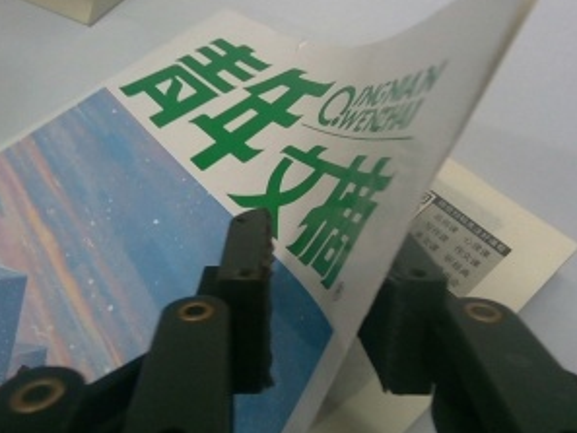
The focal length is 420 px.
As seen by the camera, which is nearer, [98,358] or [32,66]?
[98,358]

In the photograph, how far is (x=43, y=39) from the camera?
0.247 m

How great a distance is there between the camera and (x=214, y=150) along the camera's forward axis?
18.8 cm

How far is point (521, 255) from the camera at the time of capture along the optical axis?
148 mm

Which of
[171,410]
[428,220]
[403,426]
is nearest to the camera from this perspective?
[171,410]

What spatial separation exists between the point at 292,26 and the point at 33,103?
0.144 m

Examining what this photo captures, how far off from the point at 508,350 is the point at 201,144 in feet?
0.509

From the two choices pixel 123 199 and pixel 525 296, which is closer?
pixel 525 296

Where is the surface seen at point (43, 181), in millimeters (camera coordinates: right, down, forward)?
(-112, -16, 189)

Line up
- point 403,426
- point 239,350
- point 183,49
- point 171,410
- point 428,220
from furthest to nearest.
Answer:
point 183,49, point 428,220, point 403,426, point 239,350, point 171,410

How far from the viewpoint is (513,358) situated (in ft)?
0.203

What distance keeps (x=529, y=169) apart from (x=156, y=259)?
5.85 inches

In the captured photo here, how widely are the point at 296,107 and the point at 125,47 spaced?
113 mm

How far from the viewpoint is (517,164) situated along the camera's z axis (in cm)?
16.8

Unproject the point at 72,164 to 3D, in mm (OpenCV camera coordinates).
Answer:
(-100, -24, 193)

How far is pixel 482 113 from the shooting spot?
7.19 inches

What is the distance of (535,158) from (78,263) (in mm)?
185

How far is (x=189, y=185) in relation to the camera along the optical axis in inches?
7.04

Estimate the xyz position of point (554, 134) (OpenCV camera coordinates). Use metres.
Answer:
(0.107, -0.033, 0.173)

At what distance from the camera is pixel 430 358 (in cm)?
7.9

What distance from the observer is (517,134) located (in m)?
0.175

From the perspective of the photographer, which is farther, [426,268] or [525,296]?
[525,296]

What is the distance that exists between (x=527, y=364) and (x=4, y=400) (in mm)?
73
